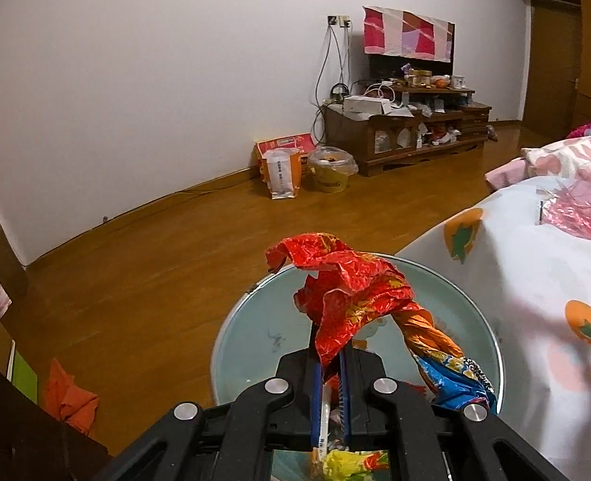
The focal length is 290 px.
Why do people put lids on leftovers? Lids help keep the food fresh and stop it from drying out.
In this picture, how far from the camera is the point at (554, 422), in m? About 0.102 meters
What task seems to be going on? The gripper seems to be dropping a used wrapper into a bin, or picking it out.
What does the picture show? A black gripper holds a crumpled, colourful wrapper over a round, pale container in a room with a wooden floor, a patterned tablecloth and a TV stand against the far wall.
Depth of the point at (454, 111) minus depth of the pale blue bin at (253, 325), in m? About 1.627 meters
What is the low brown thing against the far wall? It is a wooden TV stand with various items on it.
Ranking the point at (482, 64) and the point at (244, 327) by distance from the camera, which comes out farther? The point at (482, 64)
